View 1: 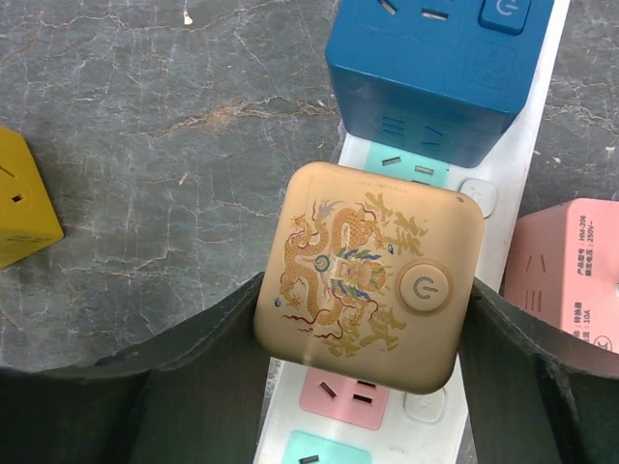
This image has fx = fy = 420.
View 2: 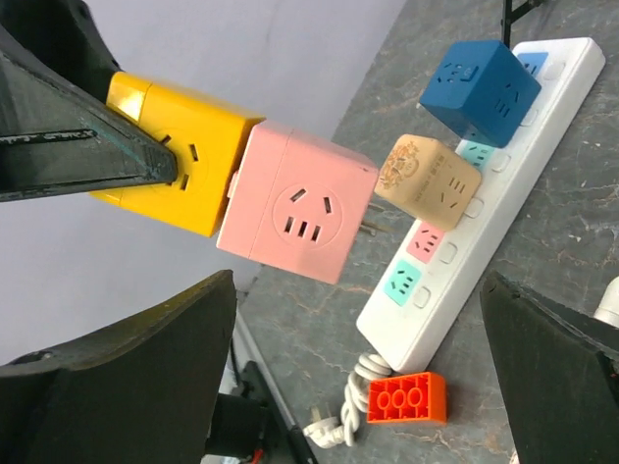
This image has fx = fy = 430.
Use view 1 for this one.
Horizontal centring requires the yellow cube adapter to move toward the right.
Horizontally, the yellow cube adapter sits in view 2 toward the right.
